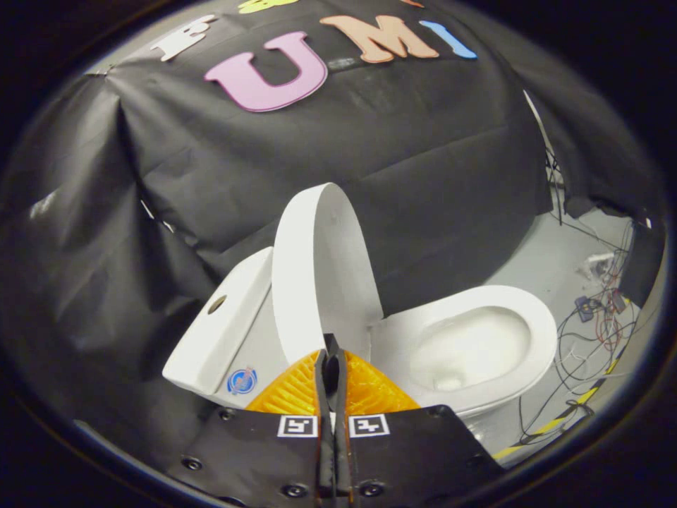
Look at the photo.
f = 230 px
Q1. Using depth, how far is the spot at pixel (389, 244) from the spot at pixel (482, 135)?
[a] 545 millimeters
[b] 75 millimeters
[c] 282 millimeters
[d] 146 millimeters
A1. a

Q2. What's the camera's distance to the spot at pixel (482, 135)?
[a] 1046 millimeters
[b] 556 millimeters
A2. b

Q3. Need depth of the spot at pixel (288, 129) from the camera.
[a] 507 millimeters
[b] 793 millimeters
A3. a

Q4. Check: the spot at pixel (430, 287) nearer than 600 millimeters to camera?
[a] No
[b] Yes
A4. a

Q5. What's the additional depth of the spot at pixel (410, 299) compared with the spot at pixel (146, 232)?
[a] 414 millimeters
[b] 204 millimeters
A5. a

